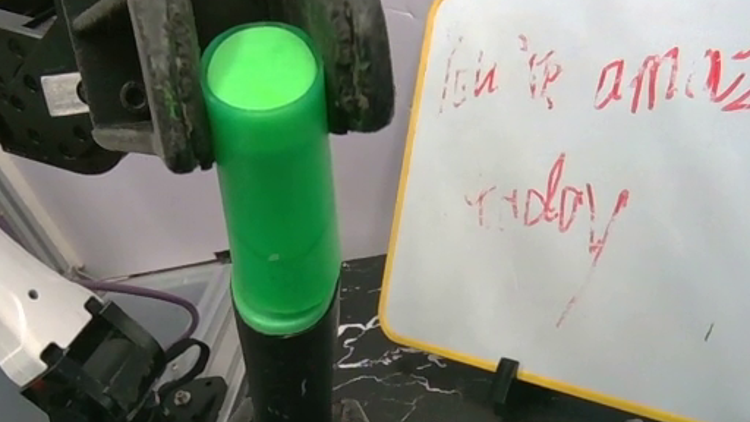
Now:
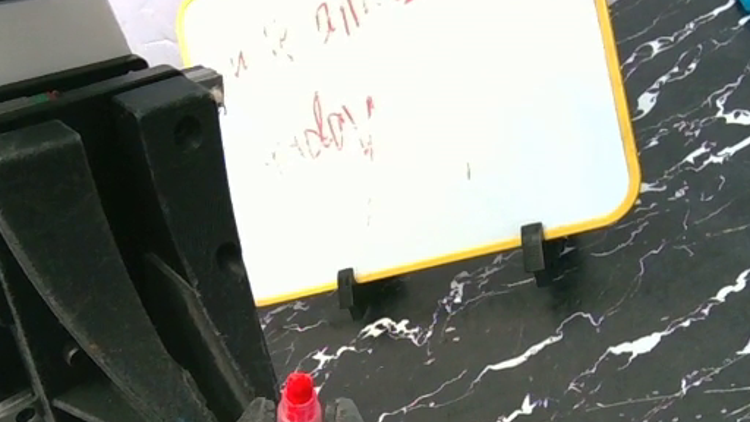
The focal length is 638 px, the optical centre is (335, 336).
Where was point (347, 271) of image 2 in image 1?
[512, 364]
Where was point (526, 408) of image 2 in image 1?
out of view
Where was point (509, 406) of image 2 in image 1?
out of view
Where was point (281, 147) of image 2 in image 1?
[494, 194]
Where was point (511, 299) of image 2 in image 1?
out of view
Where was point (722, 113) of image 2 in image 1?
out of view
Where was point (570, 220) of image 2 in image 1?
out of view
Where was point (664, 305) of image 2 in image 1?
out of view
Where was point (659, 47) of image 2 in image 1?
out of view
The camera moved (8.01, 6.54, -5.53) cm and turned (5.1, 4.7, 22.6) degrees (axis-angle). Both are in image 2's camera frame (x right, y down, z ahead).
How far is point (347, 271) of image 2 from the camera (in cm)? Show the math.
In image 1: (512, 364)
Lens distortion: small
With the camera's turn undone = (512, 364) rotated by (-5.1, -4.7, -22.6) degrees = (467, 360)
Shift in x = 467 - 347 = 120 px
Pixels from centre = 467 - 335 = 132 px
Depth = (focal length * move right - pixels from centre * move ahead) / shift = (638 * 8.01 - 132 * (-5.53)) / 120 = (5110.38 - (-729.96)) / 120 = 5840.34 / 120 = 48.7 cm
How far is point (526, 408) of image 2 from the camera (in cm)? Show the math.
In image 1: out of view, so can't triangulate
Depth ≈ 36.9 cm
